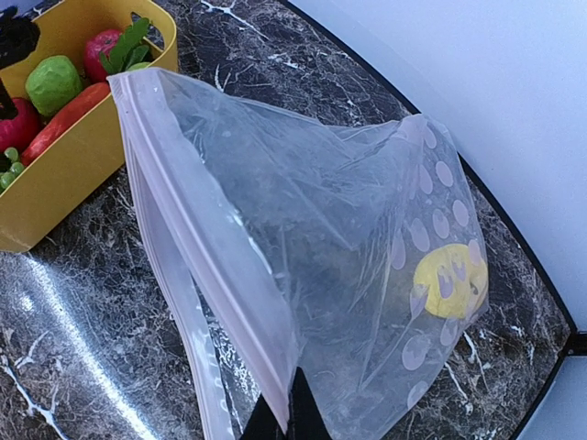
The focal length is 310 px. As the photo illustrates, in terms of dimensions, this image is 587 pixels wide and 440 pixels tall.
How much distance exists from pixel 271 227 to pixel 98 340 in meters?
0.215

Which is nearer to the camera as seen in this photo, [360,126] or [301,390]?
[301,390]

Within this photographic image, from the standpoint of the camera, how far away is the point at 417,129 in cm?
37.2

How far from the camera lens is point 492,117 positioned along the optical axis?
12.73 inches

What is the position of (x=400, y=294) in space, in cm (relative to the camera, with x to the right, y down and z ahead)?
(11.9, 7.7, 30.4)

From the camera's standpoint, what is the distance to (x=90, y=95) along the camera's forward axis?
29.3cm

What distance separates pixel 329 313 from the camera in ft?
0.955

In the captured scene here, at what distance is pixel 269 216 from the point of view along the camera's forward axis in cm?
31.2

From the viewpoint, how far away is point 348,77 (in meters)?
0.397

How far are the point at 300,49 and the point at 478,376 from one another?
19.36 inches

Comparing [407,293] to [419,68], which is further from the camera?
[419,68]

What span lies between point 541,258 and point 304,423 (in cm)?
48.4

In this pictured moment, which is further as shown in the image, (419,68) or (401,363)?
(419,68)

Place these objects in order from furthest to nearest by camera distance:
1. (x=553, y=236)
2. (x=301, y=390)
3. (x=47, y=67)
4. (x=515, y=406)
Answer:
1. (x=553, y=236)
2. (x=515, y=406)
3. (x=47, y=67)
4. (x=301, y=390)

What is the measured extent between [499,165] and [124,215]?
47.0cm

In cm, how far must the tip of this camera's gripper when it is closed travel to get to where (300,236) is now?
22.1

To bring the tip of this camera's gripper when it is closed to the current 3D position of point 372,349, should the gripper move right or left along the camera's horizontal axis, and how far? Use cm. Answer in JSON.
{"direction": "right", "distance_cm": 8.7}

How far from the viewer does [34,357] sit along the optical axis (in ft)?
0.806

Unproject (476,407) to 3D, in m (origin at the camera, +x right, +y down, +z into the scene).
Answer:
(0.233, 0.228, 0.286)

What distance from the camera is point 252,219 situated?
308 millimetres

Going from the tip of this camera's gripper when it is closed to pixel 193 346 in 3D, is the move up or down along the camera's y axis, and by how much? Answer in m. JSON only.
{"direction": "down", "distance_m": 0.067}

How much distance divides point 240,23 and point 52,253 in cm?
40.6

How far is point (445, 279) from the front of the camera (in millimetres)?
306

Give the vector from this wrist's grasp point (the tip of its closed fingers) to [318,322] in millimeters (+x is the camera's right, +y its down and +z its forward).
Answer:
(32, 45, 193)

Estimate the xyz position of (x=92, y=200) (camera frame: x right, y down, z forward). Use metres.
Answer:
(-0.215, -0.022, 0.306)

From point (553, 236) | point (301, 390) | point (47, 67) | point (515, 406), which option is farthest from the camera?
point (553, 236)

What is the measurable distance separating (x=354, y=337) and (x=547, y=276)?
1.114 ft
